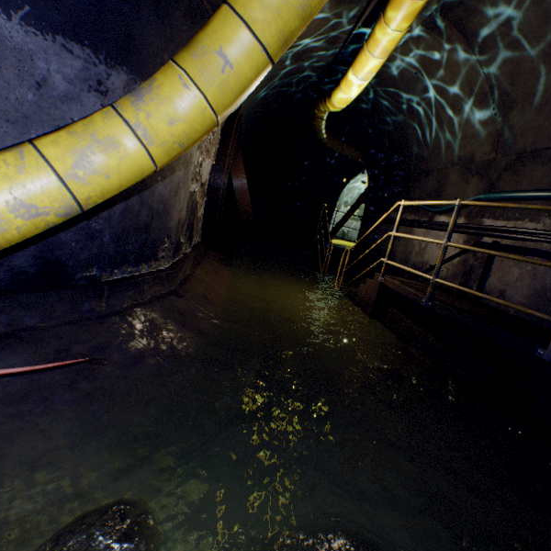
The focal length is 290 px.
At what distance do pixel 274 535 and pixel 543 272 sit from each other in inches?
171

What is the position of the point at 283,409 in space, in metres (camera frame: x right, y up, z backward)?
(0.07, -1.14, -2.54)

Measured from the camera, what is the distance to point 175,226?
3.43 metres

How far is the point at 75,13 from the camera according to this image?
5.86ft

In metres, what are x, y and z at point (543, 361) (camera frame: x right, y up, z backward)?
(2.39, -0.76, -2.58)

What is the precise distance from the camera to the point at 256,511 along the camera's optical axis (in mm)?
1640

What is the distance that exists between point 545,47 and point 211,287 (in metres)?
5.23

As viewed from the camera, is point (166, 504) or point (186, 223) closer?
point (166, 504)

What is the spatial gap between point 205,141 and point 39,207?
298cm

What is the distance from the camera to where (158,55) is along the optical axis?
2.35 m

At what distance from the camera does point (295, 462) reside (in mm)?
2017

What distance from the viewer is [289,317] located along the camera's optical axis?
487cm

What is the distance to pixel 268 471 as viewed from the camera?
190 cm

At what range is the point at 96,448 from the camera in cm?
163

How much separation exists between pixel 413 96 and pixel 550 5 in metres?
2.76

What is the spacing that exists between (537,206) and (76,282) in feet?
13.4

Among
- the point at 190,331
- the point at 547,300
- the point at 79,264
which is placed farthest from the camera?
the point at 547,300

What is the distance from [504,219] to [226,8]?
4.69 meters

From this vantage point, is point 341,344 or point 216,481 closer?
point 216,481

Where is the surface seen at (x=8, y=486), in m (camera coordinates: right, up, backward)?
(-1.19, -0.94, -1.36)

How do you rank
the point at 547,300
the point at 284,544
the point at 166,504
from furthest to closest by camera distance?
the point at 547,300
the point at 166,504
the point at 284,544

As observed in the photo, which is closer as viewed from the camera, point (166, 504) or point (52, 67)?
point (166, 504)

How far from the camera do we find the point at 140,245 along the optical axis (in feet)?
9.33
